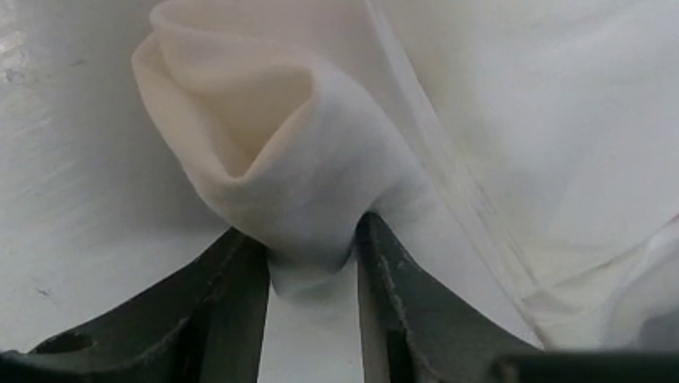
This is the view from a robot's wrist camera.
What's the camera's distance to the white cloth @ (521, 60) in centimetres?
14.1cm.
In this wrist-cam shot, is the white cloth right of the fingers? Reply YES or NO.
YES
